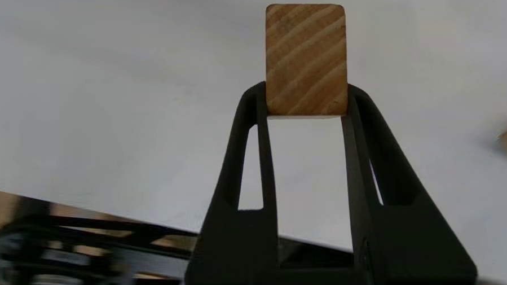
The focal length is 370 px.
- What would you say the width of the rectangular block at (307,84) is (inches)? Number only.
= 0.9
- What's the range from the camera to the rectangular block at (307,84) (inches)? Number only.
= 4.1
